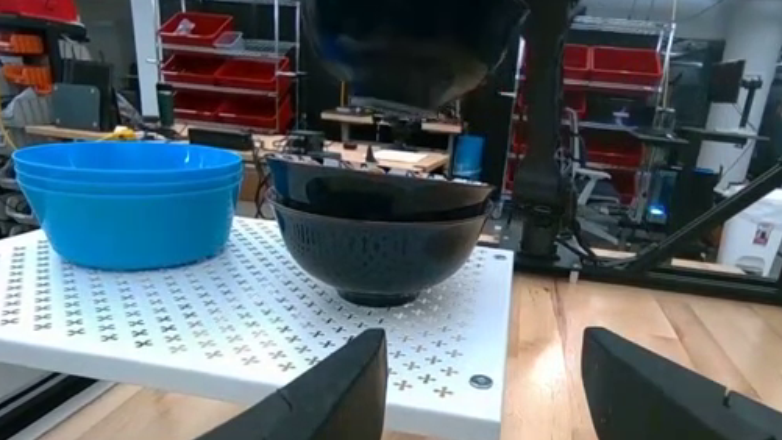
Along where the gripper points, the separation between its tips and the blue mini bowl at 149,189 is 16.5 centimetres.
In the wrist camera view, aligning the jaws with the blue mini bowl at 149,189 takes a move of 16.5 centimetres to the left and 0.4 centimetres up.
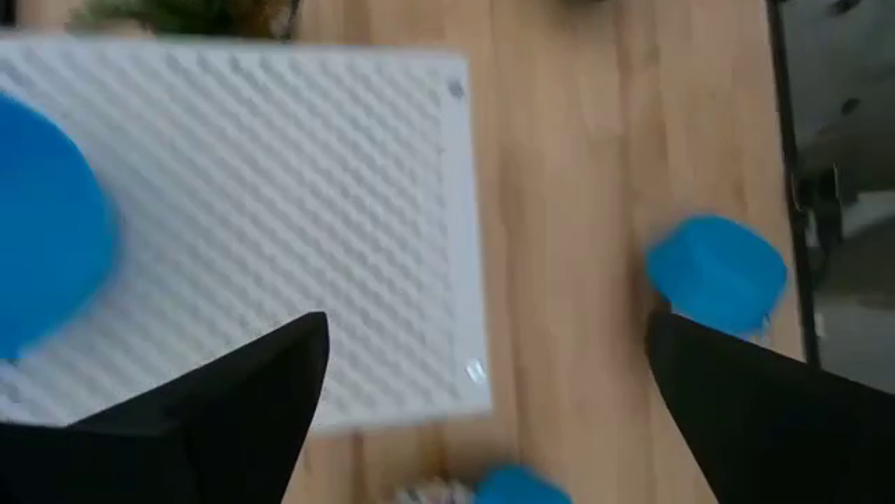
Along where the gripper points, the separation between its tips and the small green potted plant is 23.6 centimetres.
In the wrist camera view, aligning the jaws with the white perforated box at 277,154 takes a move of 10.8 centimetres to the left and 2.3 centimetres up.
